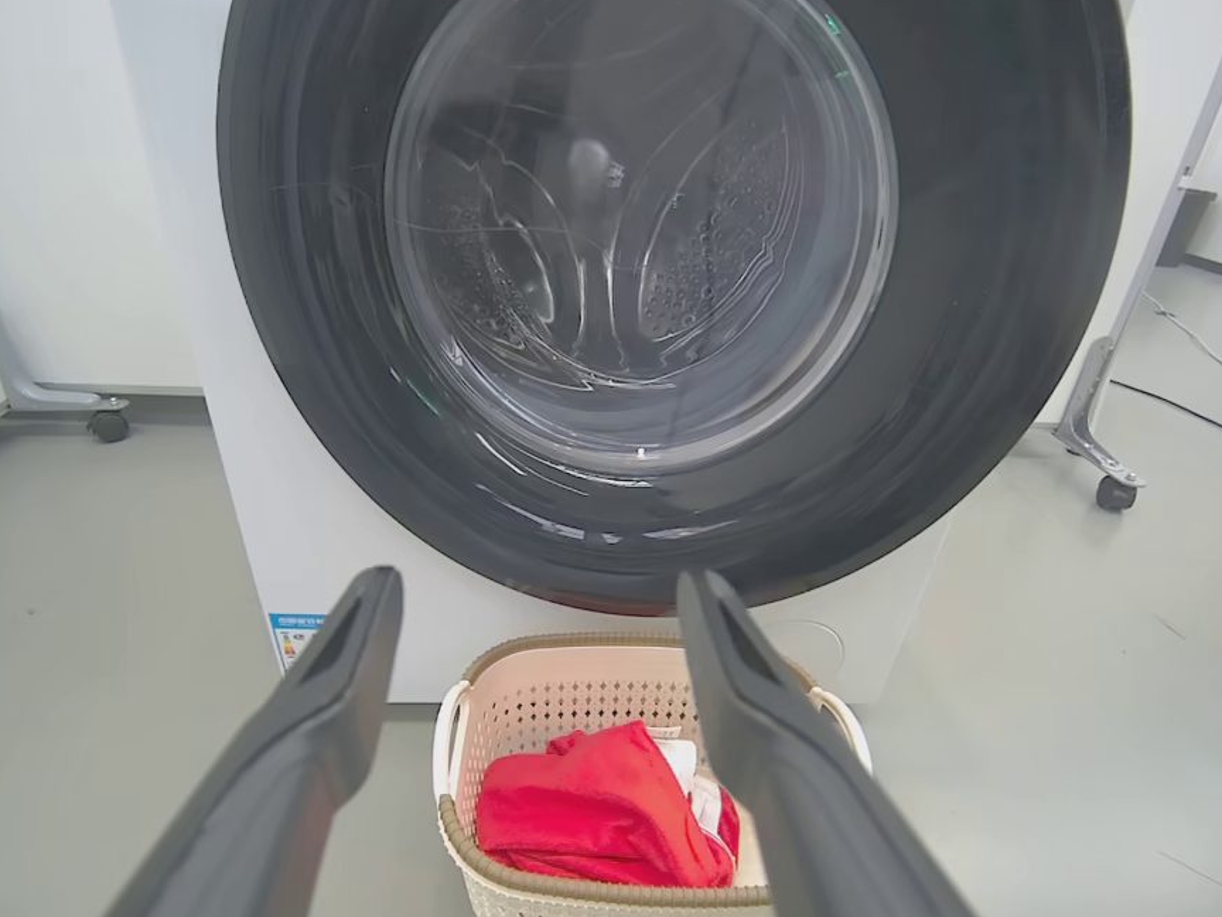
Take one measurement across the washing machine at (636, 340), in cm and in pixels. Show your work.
Actual size ≈ 53.3 cm
Endpoints: (193, 340), (1078, 340)
Apparent size = 1078 − 193 = 885 px
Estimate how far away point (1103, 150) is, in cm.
31.9
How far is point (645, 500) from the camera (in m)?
0.494
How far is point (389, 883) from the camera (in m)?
0.532
